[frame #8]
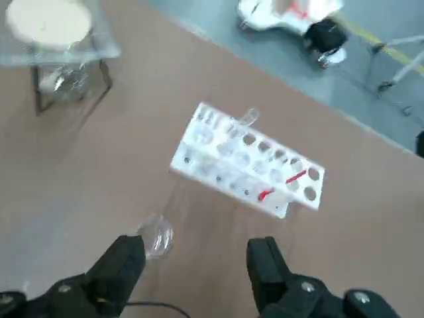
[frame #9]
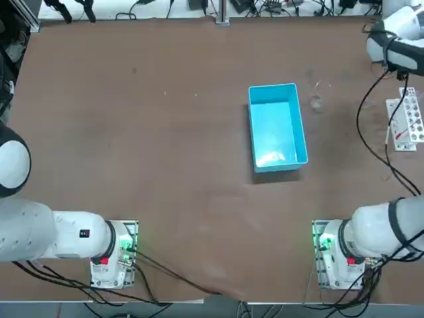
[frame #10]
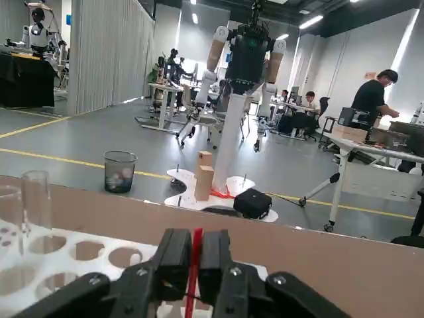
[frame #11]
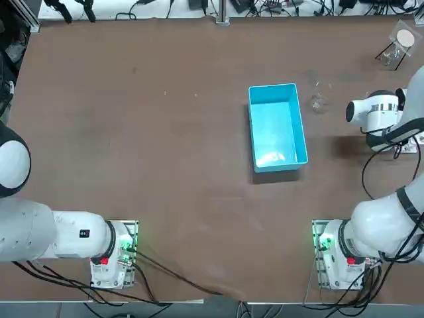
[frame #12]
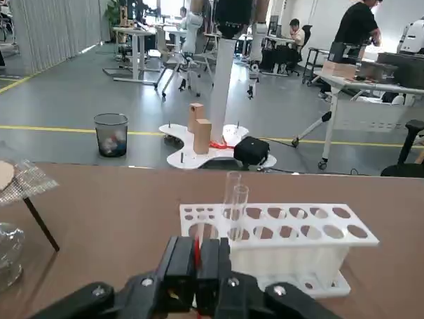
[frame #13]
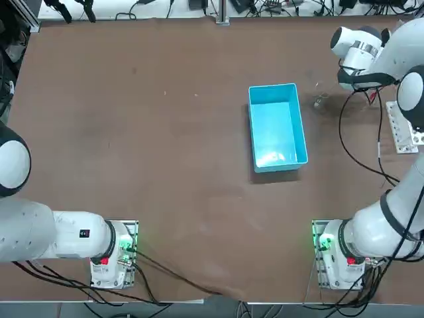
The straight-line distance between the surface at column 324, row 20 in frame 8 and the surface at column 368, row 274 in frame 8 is 178.4 cm.
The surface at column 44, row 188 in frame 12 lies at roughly 26.0 cm from the camera.
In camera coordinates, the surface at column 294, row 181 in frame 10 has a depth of 317.2 cm.
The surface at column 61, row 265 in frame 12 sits 33.3 cm from the camera.
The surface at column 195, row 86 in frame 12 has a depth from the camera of 448.0 cm.
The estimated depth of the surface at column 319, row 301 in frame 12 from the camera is 33.0 cm.
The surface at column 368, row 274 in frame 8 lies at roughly 48.0 cm from the camera.
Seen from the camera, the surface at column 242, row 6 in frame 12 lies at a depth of 175.7 cm.
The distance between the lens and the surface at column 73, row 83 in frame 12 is 380.3 cm.
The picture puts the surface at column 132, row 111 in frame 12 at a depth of 307.4 cm.
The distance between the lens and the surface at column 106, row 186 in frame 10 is 204.0 cm.
